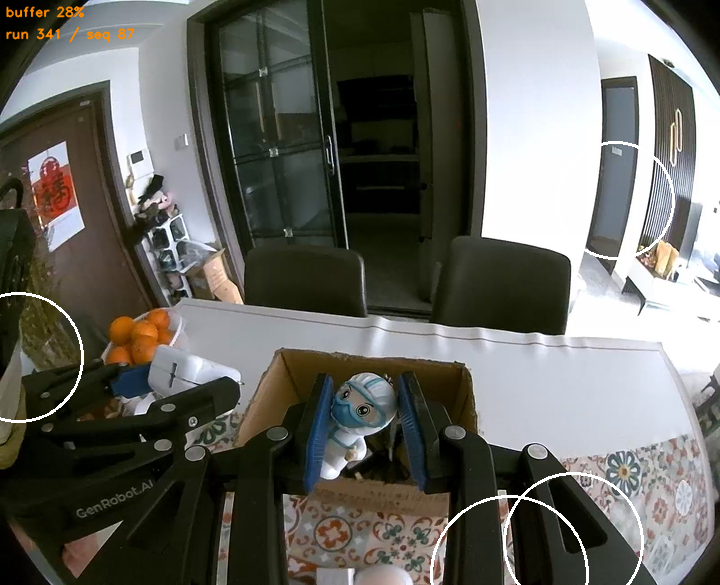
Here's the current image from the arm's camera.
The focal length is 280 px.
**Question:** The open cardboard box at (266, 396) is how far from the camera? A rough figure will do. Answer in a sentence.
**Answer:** It's 302 mm away.

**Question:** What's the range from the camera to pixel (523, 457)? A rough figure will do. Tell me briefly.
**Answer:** Somewhere near 63 mm.

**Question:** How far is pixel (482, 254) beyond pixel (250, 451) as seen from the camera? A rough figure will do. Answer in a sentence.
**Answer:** Pixel (482, 254) is 602 mm farther back.

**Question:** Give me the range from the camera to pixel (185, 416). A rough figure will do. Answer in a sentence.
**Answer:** It's 89 mm away.

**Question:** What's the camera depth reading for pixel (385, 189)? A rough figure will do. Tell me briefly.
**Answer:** Roughly 2965 mm.

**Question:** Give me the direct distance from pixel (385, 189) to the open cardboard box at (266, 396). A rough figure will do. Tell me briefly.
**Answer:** 3067 mm or so.

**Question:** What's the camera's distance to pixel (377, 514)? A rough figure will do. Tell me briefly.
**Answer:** 290 mm from the camera.

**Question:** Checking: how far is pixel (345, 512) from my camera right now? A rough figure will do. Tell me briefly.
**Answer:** Maybe 293 mm.

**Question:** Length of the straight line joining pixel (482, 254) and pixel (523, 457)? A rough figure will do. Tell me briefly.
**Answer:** roughly 685 mm

